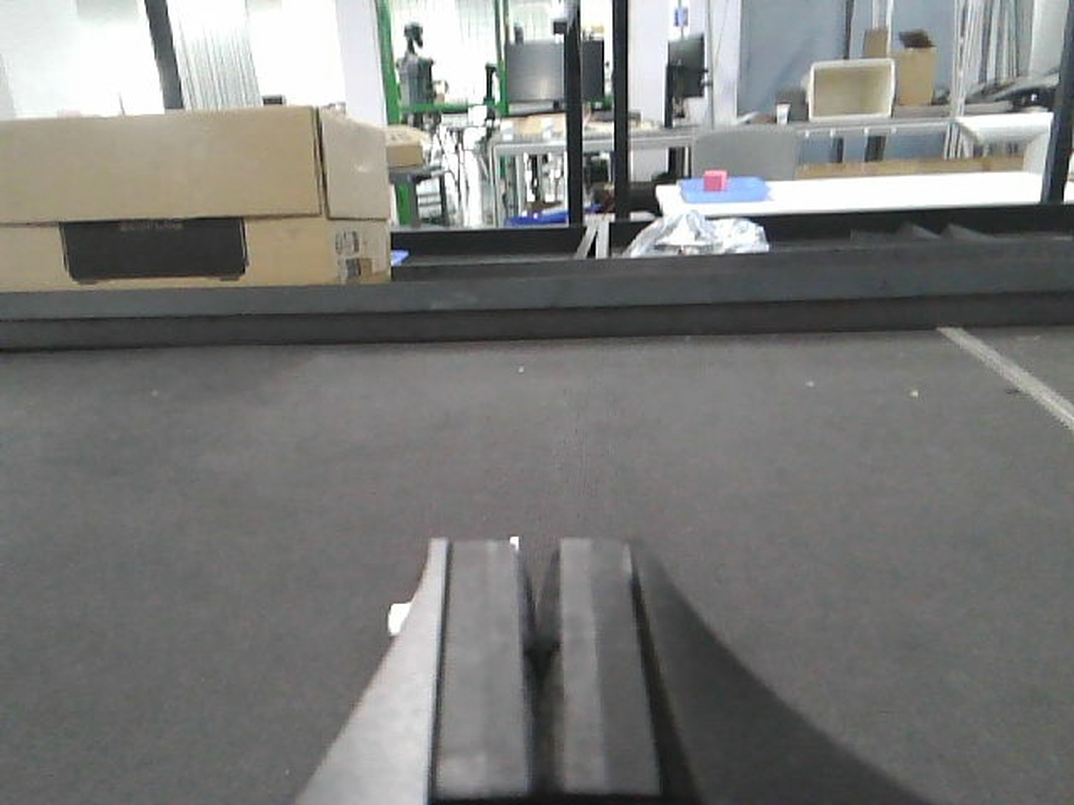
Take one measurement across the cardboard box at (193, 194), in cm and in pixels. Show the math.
Physical size: about 21.1 cm
Endpoints: (192, 113), (196, 285)
Size in the image = sqrt((196 - 192)^2 + (285 - 113)^2) = 172 px
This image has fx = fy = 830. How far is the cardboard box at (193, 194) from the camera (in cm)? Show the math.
Depth = focal length * physical size / size in the image = 830 * 21.1 / 172 = 101.8 cm
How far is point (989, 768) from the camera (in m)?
0.372
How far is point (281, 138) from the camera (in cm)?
100.5
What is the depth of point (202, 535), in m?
0.619
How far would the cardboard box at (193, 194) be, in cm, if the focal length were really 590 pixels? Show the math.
Depth = focal length * physical size / size in the image = 590 * 21.1 / 172 = 72.4 cm
